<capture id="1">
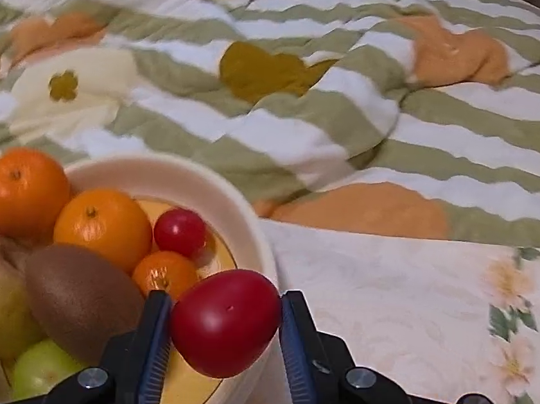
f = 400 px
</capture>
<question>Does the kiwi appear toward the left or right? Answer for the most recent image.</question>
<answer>Left.</answer>
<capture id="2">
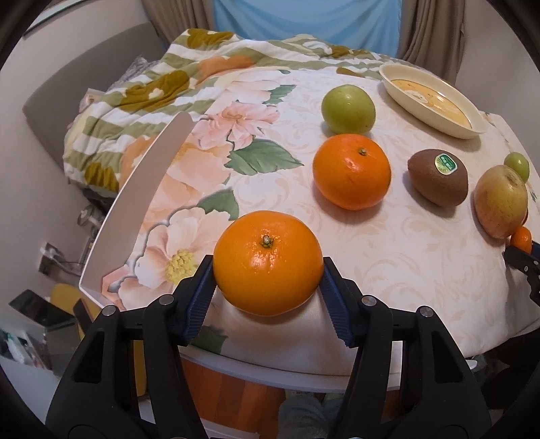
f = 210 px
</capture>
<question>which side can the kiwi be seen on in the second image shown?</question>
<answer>Right.</answer>
